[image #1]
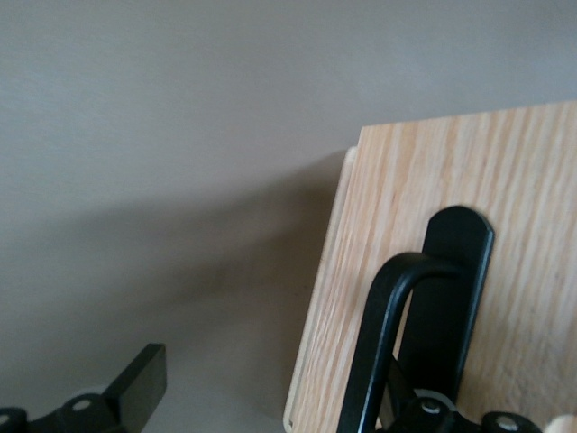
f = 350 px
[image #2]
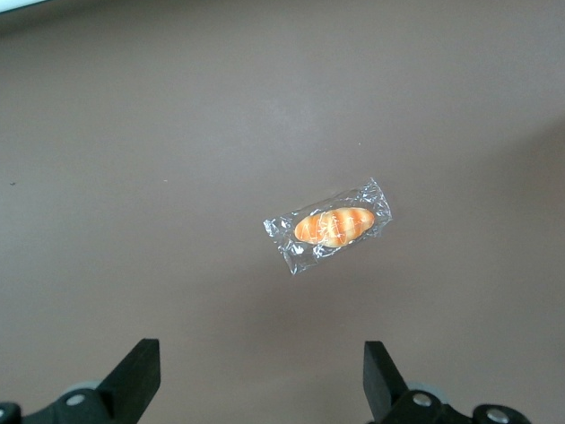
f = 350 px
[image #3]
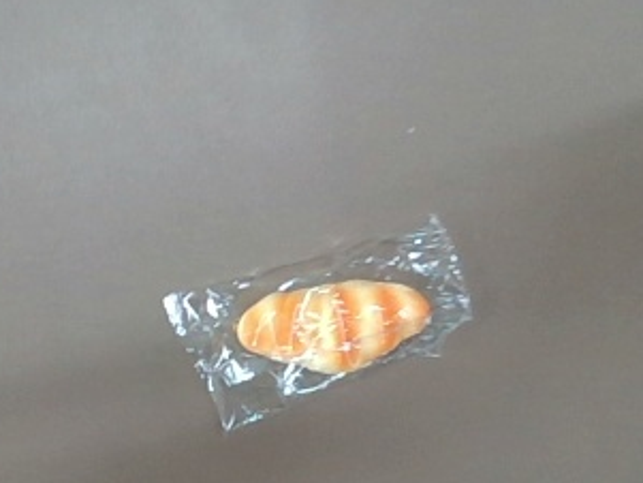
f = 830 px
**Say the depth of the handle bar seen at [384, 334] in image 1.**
It's 0.130 m away.

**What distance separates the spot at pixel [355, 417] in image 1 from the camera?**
0.134 m, roughly.

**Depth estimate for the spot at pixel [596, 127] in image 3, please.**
Estimated at 0.619 m.

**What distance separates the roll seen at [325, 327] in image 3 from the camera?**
The camera is 0.583 m from the roll seen at [325, 327] in image 3.

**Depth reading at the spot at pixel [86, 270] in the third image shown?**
The depth is 0.559 m.

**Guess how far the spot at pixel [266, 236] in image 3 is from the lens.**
Approximately 0.582 m.

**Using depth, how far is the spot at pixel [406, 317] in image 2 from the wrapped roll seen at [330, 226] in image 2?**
The distance is about 0.215 m.

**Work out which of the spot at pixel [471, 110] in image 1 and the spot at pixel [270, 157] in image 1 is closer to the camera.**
The spot at pixel [270, 157] in image 1 is closer.

